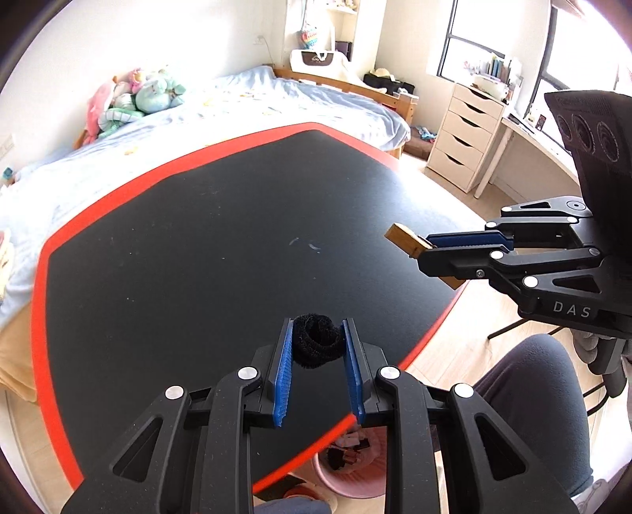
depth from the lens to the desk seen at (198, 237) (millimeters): 269
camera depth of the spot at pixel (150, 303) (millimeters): 208
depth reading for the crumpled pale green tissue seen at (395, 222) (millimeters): No crumpled pale green tissue visible
